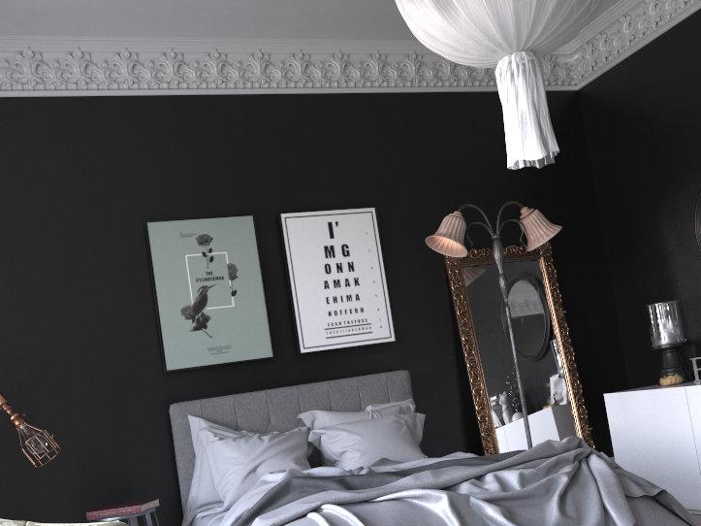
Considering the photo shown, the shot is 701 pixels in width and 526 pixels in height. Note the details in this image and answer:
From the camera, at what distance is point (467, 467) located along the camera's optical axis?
4.18 meters

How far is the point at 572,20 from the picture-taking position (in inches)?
116

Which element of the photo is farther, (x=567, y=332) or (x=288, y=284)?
(x=567, y=332)

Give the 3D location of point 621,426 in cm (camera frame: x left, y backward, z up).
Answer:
(-204, -635, -123)

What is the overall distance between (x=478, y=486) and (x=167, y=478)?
273 cm

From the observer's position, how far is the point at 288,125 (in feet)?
21.9

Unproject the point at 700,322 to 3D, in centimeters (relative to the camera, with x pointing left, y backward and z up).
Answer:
(-265, -640, -45)

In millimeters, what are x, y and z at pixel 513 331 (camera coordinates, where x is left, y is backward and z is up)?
(-1189, -6212, -498)

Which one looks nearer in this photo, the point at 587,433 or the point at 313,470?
the point at 313,470

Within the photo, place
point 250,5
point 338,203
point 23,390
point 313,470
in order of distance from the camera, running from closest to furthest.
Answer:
point 313,470 → point 23,390 → point 250,5 → point 338,203

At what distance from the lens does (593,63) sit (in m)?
7.32

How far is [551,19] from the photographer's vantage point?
2.89 meters

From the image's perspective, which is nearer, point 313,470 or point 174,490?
point 313,470

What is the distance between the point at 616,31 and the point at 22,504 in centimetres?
568

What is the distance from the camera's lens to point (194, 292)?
6148 millimetres

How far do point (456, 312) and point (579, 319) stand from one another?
1.19 metres

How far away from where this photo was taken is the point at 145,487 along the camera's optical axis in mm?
5828

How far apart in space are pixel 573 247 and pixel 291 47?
287 cm

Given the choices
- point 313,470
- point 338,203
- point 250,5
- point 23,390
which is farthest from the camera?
point 338,203

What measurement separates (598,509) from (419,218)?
139 inches

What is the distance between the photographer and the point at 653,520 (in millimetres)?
3812

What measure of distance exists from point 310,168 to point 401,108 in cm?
96

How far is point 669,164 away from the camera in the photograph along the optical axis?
6.61m
